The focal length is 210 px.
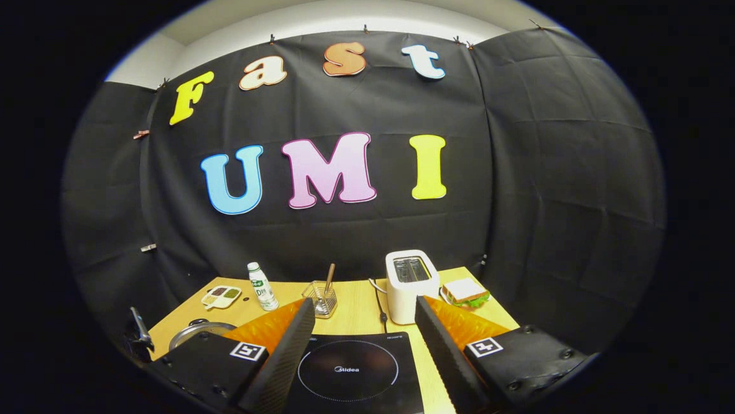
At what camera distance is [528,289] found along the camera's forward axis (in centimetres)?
71.9

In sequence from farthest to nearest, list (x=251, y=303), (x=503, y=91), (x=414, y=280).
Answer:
1. (x=503, y=91)
2. (x=251, y=303)
3. (x=414, y=280)

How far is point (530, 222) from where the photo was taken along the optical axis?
0.76m

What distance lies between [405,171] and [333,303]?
0.67 metres

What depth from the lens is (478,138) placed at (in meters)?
0.90

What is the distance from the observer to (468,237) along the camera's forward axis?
0.97m

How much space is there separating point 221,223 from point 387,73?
1.15 meters

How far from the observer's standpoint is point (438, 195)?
916mm

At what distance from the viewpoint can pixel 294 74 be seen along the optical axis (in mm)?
749

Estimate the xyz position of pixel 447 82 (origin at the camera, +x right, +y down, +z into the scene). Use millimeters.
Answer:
(430, -756, 848)

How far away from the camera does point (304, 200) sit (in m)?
0.85

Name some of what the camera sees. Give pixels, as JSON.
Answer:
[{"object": "cooktop", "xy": [349, 374]}]

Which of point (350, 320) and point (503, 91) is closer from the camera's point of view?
point (350, 320)

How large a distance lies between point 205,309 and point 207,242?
0.37 meters

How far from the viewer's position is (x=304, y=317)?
112 mm

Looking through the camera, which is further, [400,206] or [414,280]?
[400,206]

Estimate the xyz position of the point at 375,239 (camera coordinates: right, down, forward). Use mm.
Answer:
(35, 168, 916)

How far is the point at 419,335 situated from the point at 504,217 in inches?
31.79
